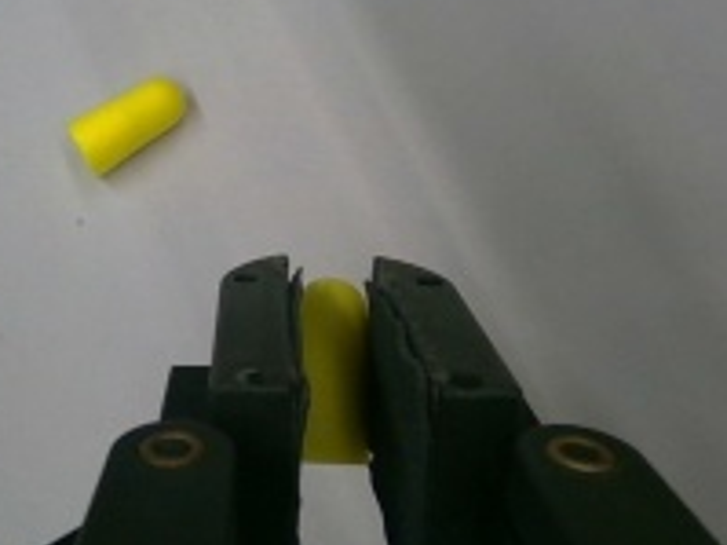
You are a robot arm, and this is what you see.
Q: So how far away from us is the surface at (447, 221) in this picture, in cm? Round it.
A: 16 centimeters
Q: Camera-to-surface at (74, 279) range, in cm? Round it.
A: 16 centimeters
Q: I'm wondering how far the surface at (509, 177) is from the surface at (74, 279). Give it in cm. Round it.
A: 9 centimeters
